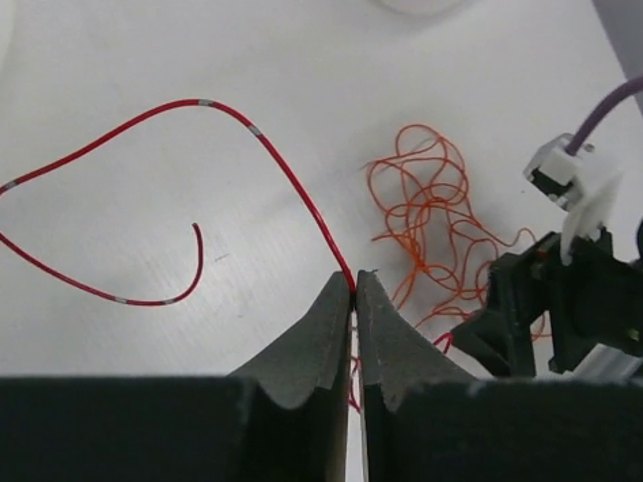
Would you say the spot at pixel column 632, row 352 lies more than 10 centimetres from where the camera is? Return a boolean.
true

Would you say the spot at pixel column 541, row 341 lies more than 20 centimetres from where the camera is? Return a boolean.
true

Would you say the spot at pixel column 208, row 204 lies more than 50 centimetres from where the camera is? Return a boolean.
false

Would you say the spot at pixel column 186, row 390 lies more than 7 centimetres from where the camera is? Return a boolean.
false

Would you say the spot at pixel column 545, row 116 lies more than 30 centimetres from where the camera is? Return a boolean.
true

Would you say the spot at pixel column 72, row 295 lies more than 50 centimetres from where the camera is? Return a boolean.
false

